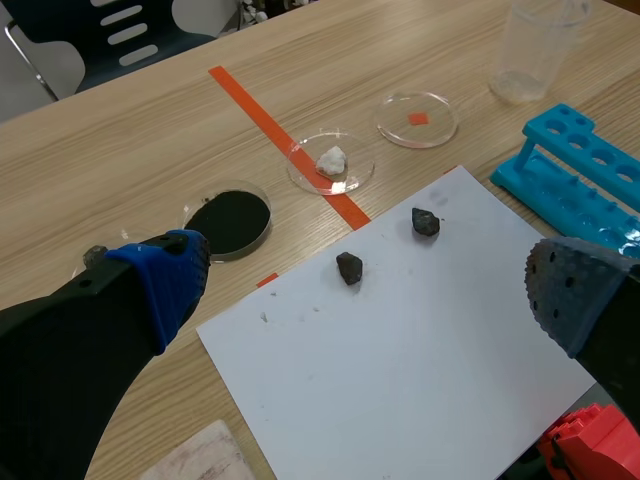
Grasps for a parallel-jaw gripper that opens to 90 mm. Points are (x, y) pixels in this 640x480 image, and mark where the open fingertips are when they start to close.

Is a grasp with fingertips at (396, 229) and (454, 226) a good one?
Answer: Yes

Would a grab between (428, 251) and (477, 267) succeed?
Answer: No

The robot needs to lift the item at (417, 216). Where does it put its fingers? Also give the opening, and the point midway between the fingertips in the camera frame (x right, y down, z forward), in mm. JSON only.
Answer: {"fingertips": [[410, 241], [432, 210]], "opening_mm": 42, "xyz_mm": [90, -20, 362]}

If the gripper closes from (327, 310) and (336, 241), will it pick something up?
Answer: No

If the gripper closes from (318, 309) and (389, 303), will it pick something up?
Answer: No

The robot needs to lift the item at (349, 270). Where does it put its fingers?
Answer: [[327, 277], [373, 264]]

